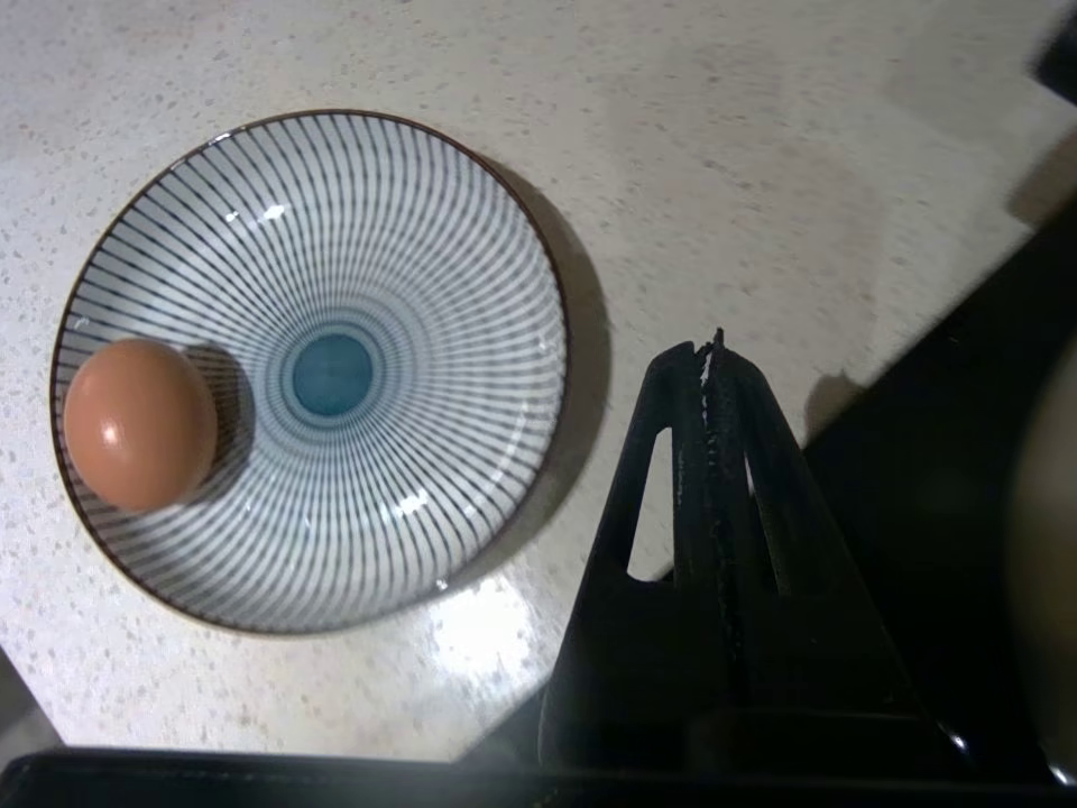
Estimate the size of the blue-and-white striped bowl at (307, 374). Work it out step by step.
True size ≈ 18.1 cm
Edges: (188, 613), (430, 130)
Size in pixels = √((430 − 188)² + (613 − 130)²) = 540 px
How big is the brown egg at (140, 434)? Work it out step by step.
True size ≈ 5.5 cm
Edges: (140, 339), (140, 510)
Size in pixels = 510 − 339 = 171 px
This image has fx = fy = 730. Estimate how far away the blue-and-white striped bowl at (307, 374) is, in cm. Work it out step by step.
Depth = focal length × true size ÷ size in pixels = 730 × 18.1 ÷ 540 = 24.5 cm
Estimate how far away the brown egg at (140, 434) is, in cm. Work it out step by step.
Depth = focal length × true size ÷ size in pixels = 730 × 5.5 ÷ 171 = 23.5 cm
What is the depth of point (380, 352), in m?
0.260
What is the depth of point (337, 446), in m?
0.257
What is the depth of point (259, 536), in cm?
25.2
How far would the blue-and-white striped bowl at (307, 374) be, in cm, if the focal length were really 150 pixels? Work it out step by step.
Depth = focal length × true size ÷ size in pixels = 150 × 18.1 ÷ 540 = 5.0 cm
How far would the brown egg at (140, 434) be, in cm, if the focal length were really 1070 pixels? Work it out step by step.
Depth = focal length × true size ÷ size in pixels = 1070 × 5.5 ÷ 171 = 34.4 cm
